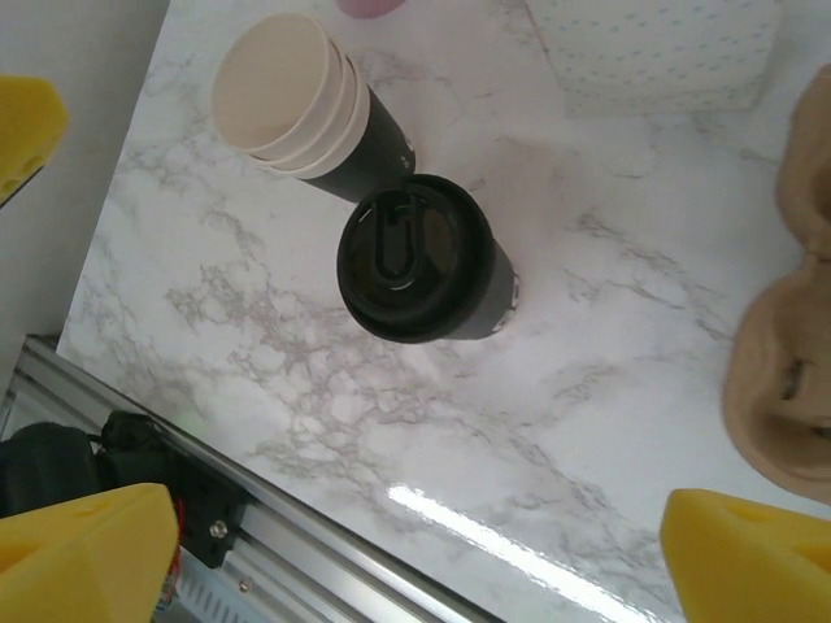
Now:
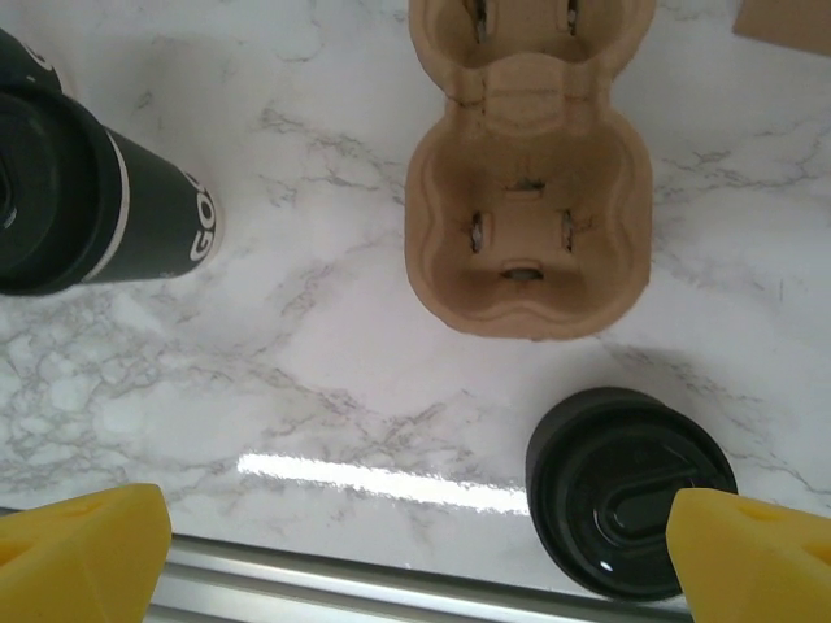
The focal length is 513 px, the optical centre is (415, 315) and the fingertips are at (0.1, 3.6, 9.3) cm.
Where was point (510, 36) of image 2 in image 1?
out of view
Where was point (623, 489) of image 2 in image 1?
out of view
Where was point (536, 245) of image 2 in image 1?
out of view
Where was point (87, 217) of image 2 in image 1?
[462, 295]
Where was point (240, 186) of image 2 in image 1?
[544, 275]
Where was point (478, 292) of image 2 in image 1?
[792, 444]
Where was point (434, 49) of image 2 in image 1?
[807, 204]
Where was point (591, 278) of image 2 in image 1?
out of view
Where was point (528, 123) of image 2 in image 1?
out of view
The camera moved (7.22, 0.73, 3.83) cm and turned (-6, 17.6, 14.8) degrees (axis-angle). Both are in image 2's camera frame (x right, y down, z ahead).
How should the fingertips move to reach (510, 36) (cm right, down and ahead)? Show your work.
Match in image 1: out of view, so can't triangulate
Depth by eye: about 26.0 cm
Right of the camera: about 4.9 cm
Down from the camera: about -14.3 cm
Offset = (right, down, depth) - fingertips = (4.9, -14.3, 26.0) - (0.1, 3.6, 9.3) = (4.8, -17.9, 16.7) cm
Between the fingers? no
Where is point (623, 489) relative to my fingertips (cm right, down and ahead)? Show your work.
Match in image 1: out of view, so can't triangulate
Depth by eye: about 21.3 cm
Right of the camera = (x - centre x) * depth / focal length = (623 - 415) * 21.3 / 513 = 8.6 cm
Down from the camera = (y - centre y) * depth / focal length = (489 - 315) * 21.3 / 513 = 7.2 cm
Offset = (right, down, depth) - fingertips = (8.6, 7.2, 21.3) - (0.1, 3.6, 9.3) = (8.5, 3.6, 12.0) cm
Between the fingers? no
